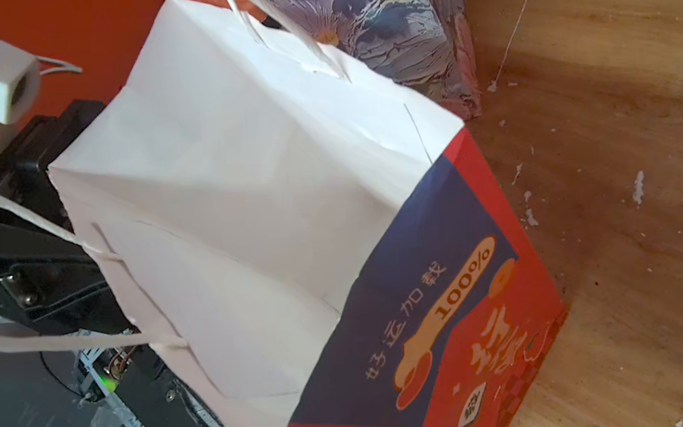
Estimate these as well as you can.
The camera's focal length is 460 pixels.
In camera coordinates, the spot at (534, 209) has a depth of 394 millimeters.
Relative to the camera, the spot at (11, 299) sits at a depth of 331 millimeters.
The image puts the spot at (502, 96) at a depth of 455 millimeters.
The distance between the lens and the spot at (468, 229) is 167 millimeters.
